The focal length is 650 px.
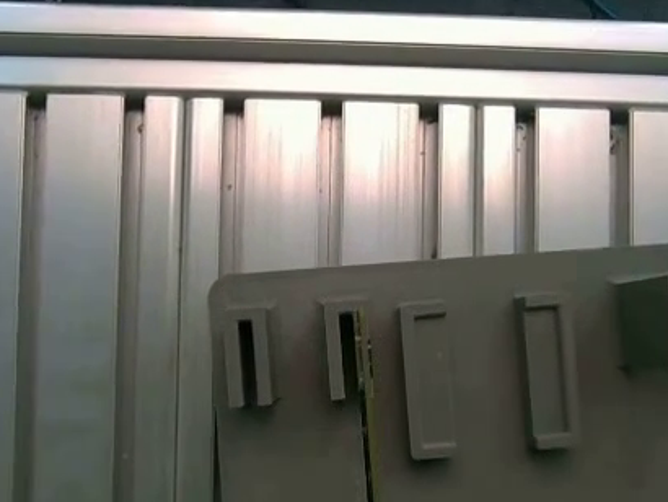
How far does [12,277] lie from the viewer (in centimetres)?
25.8

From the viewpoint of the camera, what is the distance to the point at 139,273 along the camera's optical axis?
0.260 metres

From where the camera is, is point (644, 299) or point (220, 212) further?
point (220, 212)

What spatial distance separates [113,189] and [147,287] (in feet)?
0.137

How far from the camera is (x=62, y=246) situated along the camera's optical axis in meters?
0.260

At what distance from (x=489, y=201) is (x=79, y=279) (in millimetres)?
169

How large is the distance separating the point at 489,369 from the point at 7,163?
0.688 feet

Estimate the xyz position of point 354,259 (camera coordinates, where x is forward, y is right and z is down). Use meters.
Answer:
(0.260, 0.008, 0.004)

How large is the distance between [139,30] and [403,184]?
12.4 centimetres

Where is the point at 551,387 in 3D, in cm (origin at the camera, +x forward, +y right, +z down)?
(24.1, 8.3, 5.2)

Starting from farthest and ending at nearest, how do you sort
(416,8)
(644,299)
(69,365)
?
(416,8), (69,365), (644,299)

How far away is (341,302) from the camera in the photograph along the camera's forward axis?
0.239 metres

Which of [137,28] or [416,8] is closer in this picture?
[137,28]

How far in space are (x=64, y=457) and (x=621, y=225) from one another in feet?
0.803

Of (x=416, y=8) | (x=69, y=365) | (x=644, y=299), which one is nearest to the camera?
(x=644, y=299)

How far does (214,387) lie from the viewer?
0.826 ft

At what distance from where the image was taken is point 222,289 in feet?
0.833

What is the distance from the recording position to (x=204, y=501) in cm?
24.7

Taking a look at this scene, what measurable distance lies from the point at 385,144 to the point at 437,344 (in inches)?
3.33

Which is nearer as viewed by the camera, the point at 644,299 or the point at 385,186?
the point at 644,299

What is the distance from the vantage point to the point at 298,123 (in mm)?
269

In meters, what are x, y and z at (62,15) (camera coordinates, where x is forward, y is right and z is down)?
(0.271, -0.110, -0.095)

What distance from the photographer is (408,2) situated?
1165 mm
